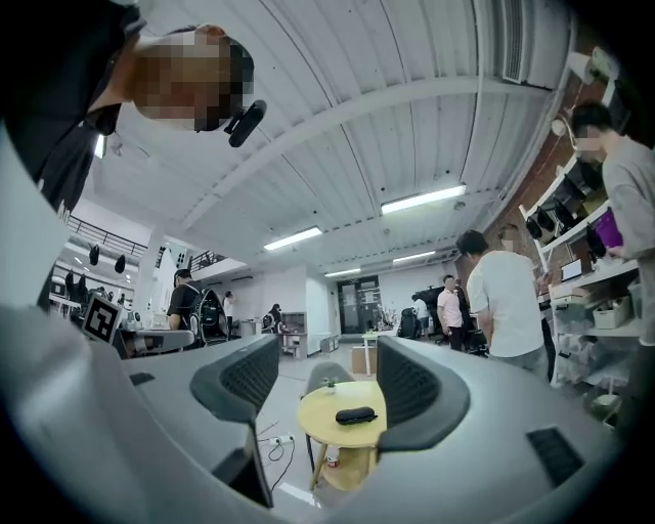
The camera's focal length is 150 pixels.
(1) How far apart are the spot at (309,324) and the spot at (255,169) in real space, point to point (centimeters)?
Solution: around 432.2 centimeters
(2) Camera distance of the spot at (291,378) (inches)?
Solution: around 103.3 inches
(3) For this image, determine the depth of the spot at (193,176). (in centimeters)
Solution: around 169.5 centimeters
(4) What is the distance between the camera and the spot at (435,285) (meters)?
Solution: around 5.208 meters
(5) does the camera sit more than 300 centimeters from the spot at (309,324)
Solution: yes
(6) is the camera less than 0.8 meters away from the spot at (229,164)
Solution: no
